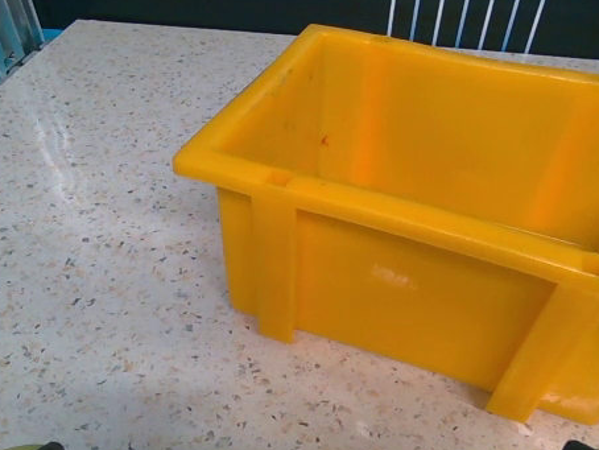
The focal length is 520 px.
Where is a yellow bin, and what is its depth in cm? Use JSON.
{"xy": [467, 218], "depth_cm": 14.1}
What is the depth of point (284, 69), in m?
0.202
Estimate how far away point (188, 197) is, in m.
0.270
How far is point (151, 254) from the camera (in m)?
0.240
